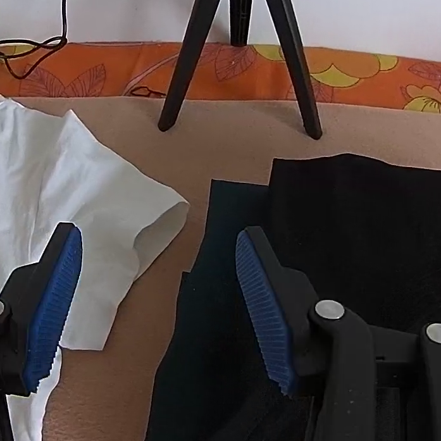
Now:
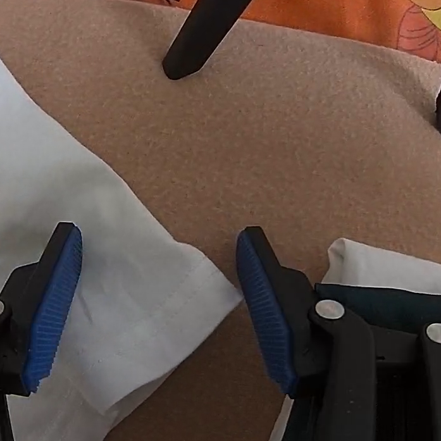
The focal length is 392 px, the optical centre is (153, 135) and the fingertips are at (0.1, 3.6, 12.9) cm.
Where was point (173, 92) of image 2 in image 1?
[163, 137]
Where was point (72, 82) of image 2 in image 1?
[114, 135]
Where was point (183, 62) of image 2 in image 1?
[166, 121]
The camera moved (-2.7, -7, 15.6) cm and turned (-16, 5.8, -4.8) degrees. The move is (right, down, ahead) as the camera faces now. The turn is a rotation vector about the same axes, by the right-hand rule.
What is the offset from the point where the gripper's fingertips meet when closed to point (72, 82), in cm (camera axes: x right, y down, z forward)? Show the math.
Same point in image 1: (114, 135)
Lens distortion: small
With the camera's turn undone = (114, 135) rotated by (16, -5.8, 4.8) degrees = (76, 16)
Parallax in y = 16 − 82 = -66 px
Pixels from centre = 16 − 135 = -119 px
Depth = (focal length × move down − pixels from centre × move ahead) / parallax = (392 × (-7) − (-119) × 15.6) / (-66) = (-2744 − (-1856.4)) / (-66) = -887.6 / (-66) = 13.4 cm
Right of the camera = (x − centre x) × depth / focal length = (72 − 153) × 13.4 / 392 = -2.8 cm
Down from the camera = (y − centre y) × depth / focal length = (82 − 135) × 13.4 / 392 = -1.8 cm
From the fingertips = (right, down, depth) − fingertips = (-2.8, -1.8, 13.4) − (0.1, 3.6, 12.9) = (-2.9, -5.4, 0.5) cm
Would the fingertips close on that exact spot? no
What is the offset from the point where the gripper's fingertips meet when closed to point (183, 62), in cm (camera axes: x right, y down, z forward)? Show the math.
Same point in image 1: (166, 121)
Lens distortion: small
With the camera's turn undone = (166, 121) rotated by (16, -5.8, 4.8) degrees = (132, 7)
Parallax in y = 7 − 62 = -55 px
Pixels from centre = 7 − 135 = -128 px
Depth = (focal length × move down − pixels from centre × move ahead) / parallax = (392 × (-7) − (-128) × 15.6) / (-55) = (-2744 − (-1996.8)) / (-55) = -747.2 / (-55) = 13.6 cm
Right of the camera = (x − centre x) × depth / focal length = (183 − 153) × 13.6 / 392 = 1.0 cm
Down from the camera = (y − centre y) × depth / focal length = (62 − 135) × 13.6 / 392 = -2.5 cm
From the fingertips = (right, down, depth) − fingertips = (1.0, -2.5, 13.6) − (0.1, 3.6, 12.9) = (0.9, -6.1, 0.7) cm
Would the fingertips close on that exact spot? no
